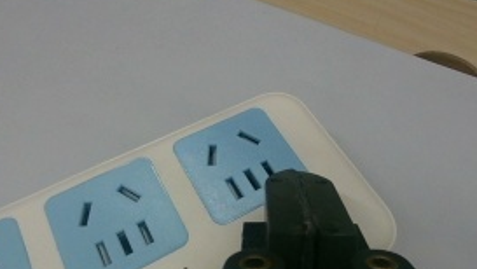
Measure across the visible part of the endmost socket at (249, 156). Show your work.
Real span ≈ 3.3 cm
Edges: (194, 187), (282, 138)
Span in the image = sqrt((282 - 194)^2 + (187 - 138)^2) = 101 px
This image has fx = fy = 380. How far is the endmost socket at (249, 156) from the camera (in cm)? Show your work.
Distance from the camera = focal length * real span / span in the image = 380 * 3.3 / 101 = 12.4 cm
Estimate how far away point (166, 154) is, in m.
0.122
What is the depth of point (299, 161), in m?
0.122
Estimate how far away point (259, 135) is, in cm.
12.6
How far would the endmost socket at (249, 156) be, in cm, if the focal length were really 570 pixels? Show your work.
Distance from the camera = focal length * real span / span in the image = 570 * 3.3 / 101 = 18.6 cm
